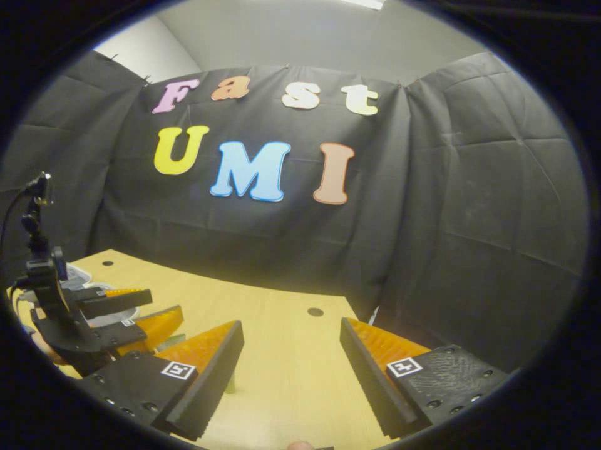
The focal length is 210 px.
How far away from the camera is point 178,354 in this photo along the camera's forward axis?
7.5 centimetres

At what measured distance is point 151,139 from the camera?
0.78m

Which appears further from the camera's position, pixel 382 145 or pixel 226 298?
pixel 382 145

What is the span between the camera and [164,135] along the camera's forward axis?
79.0cm

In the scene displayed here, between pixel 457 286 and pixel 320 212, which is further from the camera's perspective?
pixel 320 212

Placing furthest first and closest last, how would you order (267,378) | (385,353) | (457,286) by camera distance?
(457,286)
(267,378)
(385,353)

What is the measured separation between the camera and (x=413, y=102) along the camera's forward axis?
30.81 inches

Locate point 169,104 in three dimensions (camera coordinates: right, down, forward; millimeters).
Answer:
(-766, -837, 782)

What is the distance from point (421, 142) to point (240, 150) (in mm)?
849

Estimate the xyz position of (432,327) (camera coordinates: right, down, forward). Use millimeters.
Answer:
(479, 406, 503)

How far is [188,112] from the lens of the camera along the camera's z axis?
31.39 inches

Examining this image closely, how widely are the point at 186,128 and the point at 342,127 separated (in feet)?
2.58

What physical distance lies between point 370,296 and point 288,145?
2.820 feet

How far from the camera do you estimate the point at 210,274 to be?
82.3cm

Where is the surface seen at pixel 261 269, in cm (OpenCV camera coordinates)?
(-16.5, 21.9, 83.0)

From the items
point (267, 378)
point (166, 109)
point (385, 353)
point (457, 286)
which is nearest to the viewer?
point (385, 353)

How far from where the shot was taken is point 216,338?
0.11 meters

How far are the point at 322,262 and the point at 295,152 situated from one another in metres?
0.55

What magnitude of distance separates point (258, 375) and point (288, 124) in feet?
3.38

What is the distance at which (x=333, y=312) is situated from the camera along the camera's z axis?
610 millimetres

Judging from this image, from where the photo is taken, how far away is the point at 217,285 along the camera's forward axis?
25.83 inches

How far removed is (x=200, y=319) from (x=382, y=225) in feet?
2.60

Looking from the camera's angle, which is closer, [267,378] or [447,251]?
[267,378]
